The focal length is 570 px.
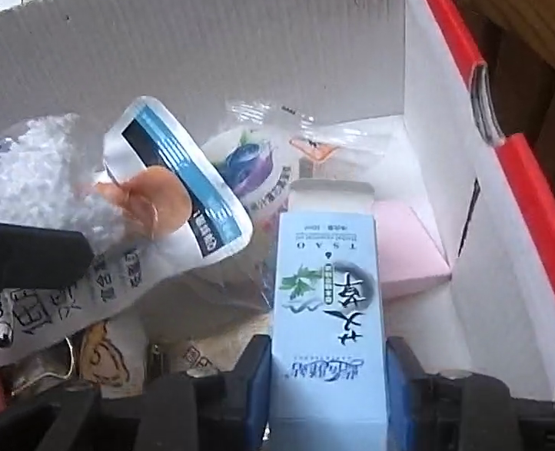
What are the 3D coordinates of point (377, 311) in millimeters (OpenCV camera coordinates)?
(25, 22, 141)

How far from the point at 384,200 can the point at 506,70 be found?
233mm

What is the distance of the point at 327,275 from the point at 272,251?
0.210 ft

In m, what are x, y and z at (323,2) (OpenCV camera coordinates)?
(0.018, -0.093, 0.227)

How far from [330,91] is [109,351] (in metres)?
0.158

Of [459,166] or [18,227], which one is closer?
[18,227]

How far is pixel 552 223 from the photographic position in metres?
0.122

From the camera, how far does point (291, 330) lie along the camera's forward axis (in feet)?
0.459

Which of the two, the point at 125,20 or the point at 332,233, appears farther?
the point at 125,20

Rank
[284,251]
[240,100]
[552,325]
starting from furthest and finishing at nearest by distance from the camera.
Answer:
[240,100] → [284,251] → [552,325]

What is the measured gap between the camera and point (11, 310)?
19.5 centimetres

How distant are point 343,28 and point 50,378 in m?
0.187

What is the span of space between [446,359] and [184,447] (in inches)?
6.43

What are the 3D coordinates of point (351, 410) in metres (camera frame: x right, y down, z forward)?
(0.017, 0.043, 0.127)

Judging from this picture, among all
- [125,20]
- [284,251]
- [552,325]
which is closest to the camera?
[552,325]

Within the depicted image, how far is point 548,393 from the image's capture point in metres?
0.127

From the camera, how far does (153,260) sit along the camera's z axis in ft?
0.625

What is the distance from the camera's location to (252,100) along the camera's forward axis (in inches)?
10.55

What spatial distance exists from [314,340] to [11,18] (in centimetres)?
18.5

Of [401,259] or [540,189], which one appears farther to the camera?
[401,259]

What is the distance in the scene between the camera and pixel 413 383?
105 mm

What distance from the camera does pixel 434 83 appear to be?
0.198 m

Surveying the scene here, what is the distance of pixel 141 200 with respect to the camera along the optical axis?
202 mm
